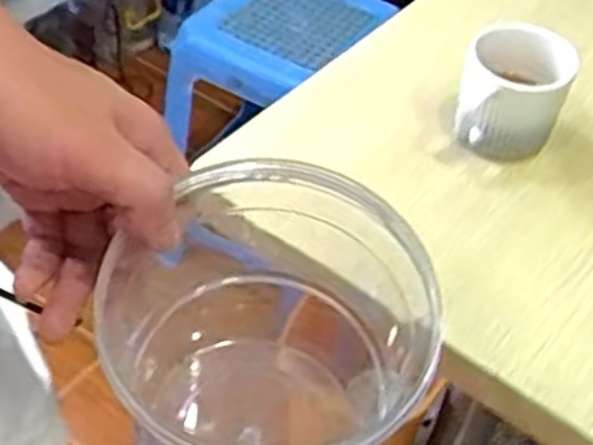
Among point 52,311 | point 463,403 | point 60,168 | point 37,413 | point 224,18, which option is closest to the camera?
point 60,168

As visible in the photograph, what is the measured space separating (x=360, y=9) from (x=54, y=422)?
2.760 ft

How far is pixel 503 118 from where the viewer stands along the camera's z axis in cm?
64.0

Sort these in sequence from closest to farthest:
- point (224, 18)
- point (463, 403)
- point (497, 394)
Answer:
point (497, 394) → point (463, 403) → point (224, 18)

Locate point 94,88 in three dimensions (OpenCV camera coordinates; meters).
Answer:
(-0.084, -0.056, 0.352)

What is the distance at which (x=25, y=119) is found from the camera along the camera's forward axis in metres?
0.332

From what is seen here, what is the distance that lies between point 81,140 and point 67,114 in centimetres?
1.2

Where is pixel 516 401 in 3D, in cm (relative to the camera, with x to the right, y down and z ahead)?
(13.6, 11.1, 53.3)

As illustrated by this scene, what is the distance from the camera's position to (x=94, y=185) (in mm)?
342

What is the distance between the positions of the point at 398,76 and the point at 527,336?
305 mm

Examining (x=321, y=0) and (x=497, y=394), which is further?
(x=321, y=0)

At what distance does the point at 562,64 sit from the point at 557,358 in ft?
0.739

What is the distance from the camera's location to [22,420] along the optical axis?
1.969 feet

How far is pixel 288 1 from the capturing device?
127.4 centimetres

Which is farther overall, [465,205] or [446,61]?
[446,61]

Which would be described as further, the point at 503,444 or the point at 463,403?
the point at 503,444

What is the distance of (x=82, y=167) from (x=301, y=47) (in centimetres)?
91.1

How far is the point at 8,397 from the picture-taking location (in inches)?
23.23

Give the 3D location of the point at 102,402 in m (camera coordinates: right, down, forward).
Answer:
(-0.305, 0.282, 1.330)

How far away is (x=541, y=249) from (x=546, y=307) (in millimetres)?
49

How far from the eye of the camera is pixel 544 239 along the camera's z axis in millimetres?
601

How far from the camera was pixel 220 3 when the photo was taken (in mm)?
1270

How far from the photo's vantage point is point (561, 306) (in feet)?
1.844
